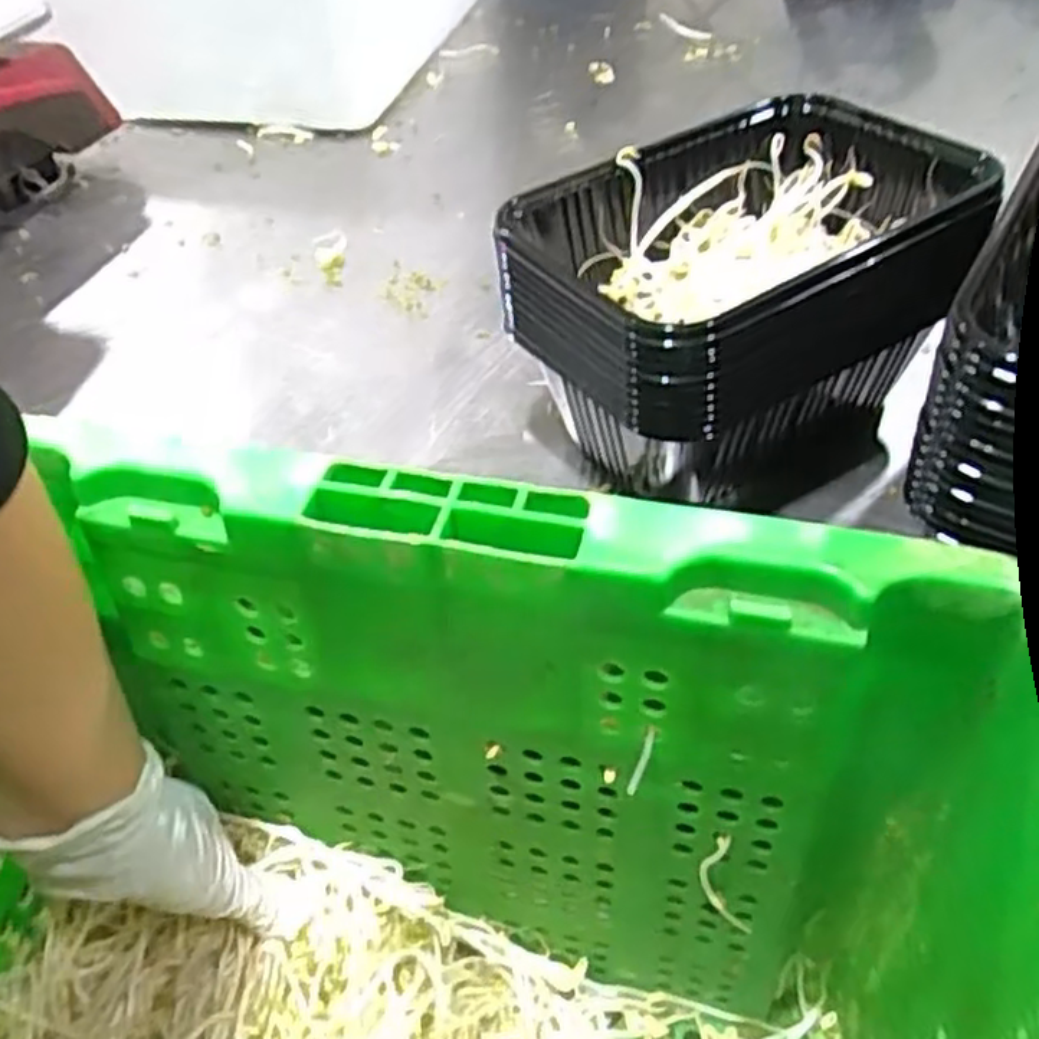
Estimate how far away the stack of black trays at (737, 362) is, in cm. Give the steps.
Opposite edges: (492, 227), (992, 227)
Actual size ≈ 21.2 cm
Size in the image = 992 − 492 = 500 px
Focal length ≈ 990 px
Distance = focal length × actual size ÷ size in the image = 990 × 21.2 ÷ 500 = 42.0 cm
